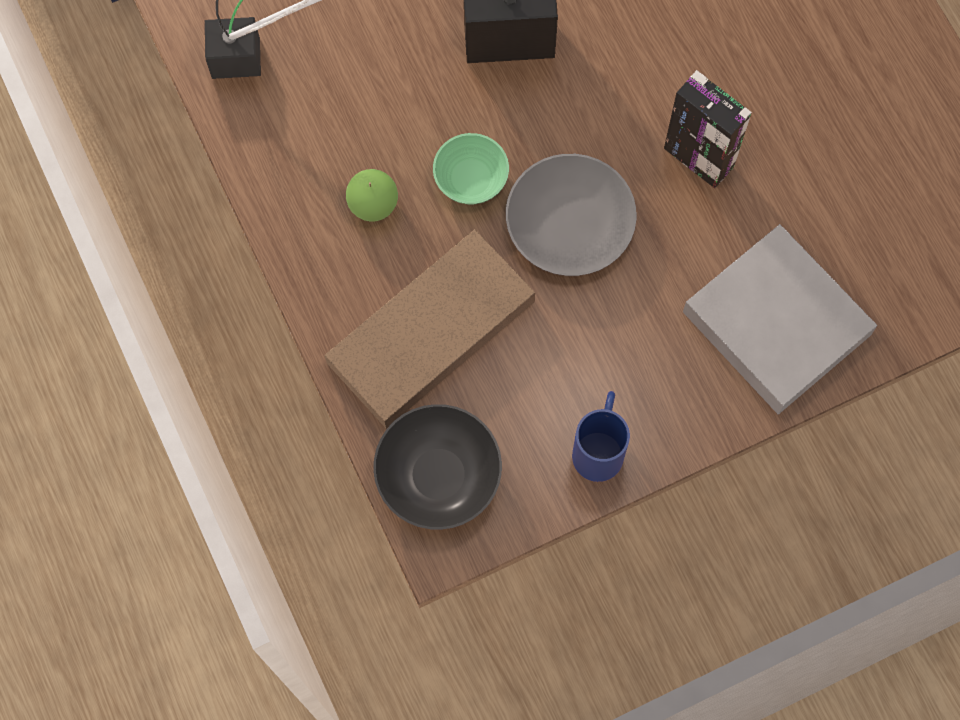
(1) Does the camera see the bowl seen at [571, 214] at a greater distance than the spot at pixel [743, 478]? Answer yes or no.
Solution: No.
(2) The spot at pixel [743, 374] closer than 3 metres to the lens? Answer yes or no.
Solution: Yes.
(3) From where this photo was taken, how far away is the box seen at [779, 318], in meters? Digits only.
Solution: 2.34
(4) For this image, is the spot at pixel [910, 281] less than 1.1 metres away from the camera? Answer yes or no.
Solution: No.
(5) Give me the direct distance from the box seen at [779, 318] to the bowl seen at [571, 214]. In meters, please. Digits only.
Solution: 0.31
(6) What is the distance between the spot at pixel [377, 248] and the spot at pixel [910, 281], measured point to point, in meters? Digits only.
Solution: 0.70
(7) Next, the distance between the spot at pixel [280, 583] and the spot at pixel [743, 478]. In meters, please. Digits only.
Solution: 0.82
